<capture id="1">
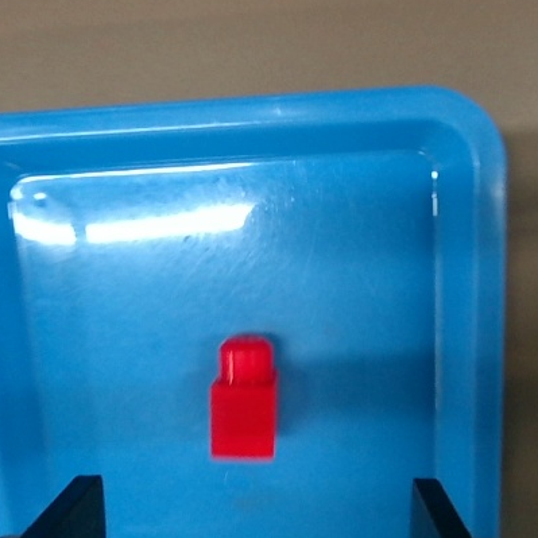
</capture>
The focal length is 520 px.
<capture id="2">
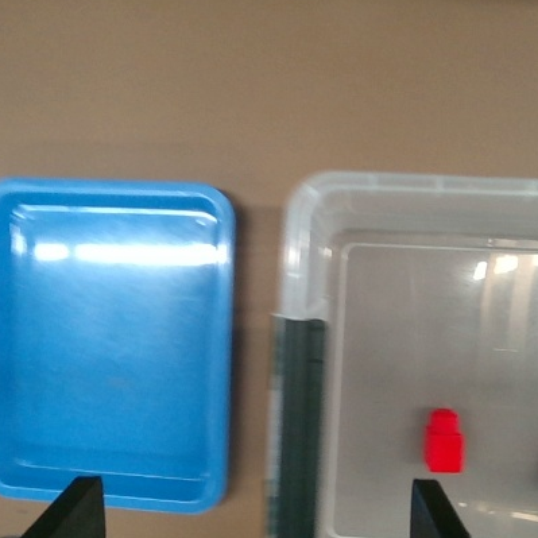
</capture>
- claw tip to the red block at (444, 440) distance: 37.2 cm
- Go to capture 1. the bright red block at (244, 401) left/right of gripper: left
